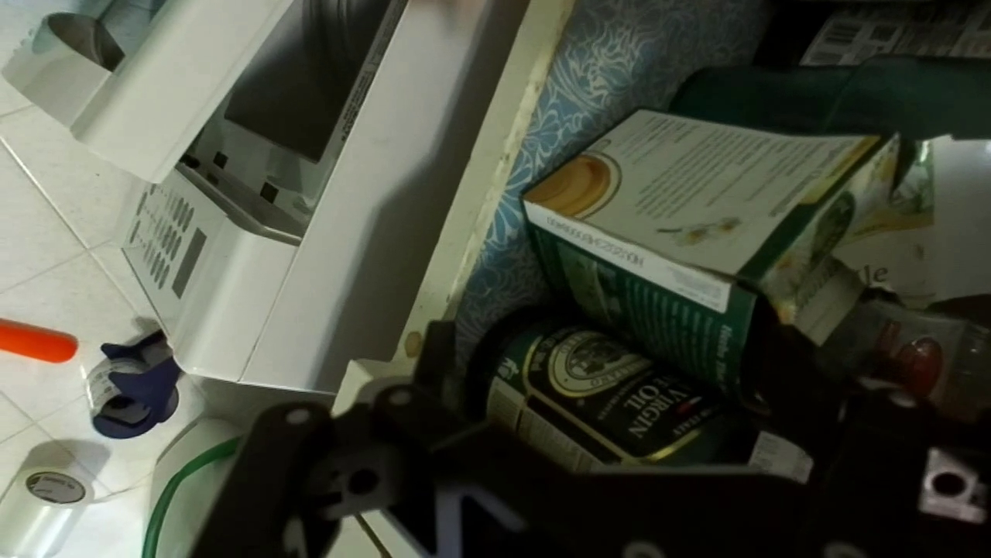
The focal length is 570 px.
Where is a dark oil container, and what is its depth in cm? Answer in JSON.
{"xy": [600, 405], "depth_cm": 20.2}
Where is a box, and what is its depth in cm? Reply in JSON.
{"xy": [690, 222], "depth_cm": 19.5}
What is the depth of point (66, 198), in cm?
43.7
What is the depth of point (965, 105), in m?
0.19
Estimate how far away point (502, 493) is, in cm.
8.2
